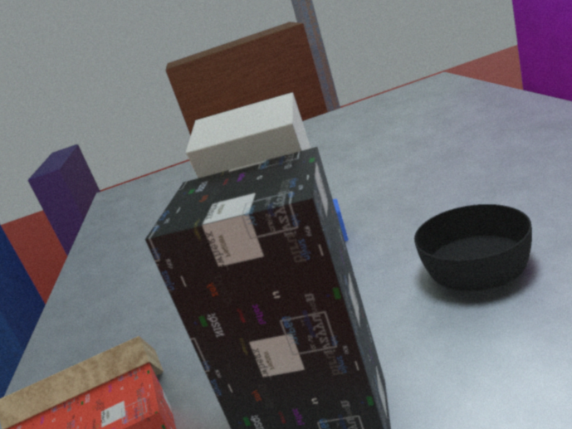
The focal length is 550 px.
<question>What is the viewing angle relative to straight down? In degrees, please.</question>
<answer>67</answer>
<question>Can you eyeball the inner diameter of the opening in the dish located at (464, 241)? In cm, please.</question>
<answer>10</answer>
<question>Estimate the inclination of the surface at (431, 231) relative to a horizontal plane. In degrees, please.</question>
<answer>82</answer>
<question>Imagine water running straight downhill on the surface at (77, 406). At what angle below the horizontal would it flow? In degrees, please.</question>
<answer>0</answer>
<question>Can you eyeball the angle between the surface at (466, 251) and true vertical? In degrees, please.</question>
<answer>90</answer>
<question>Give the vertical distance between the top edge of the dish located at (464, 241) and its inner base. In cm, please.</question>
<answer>3</answer>
